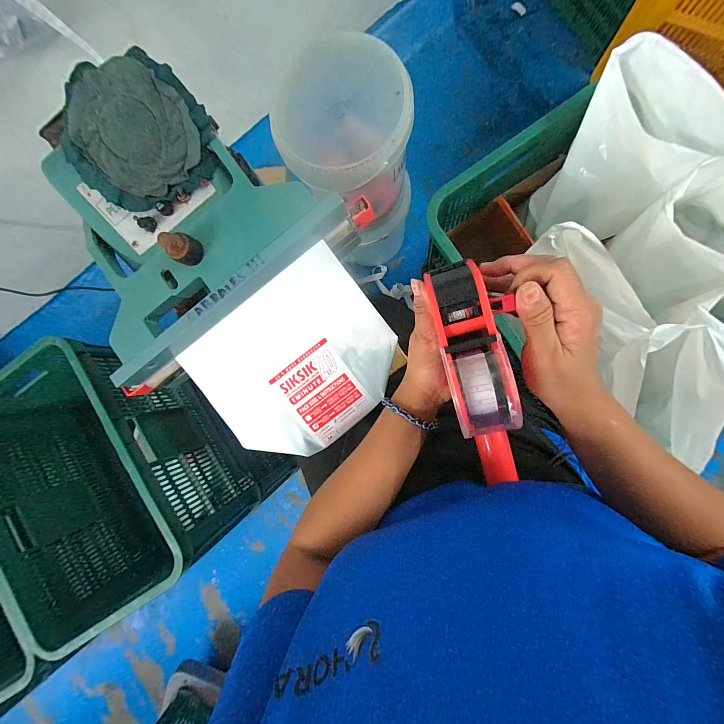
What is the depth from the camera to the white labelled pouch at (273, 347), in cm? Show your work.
Edges: (224, 422), (371, 303)
True size across the view ≈ 24.7 cm
Apparent size = √((371 − 224)² + (422 − 303)²) = 189 px
Focal length ≈ 320 px
Distance from the camera = focal length × true size ÷ apparent size = 320 × 24.7 ÷ 189 = 41.8 cm
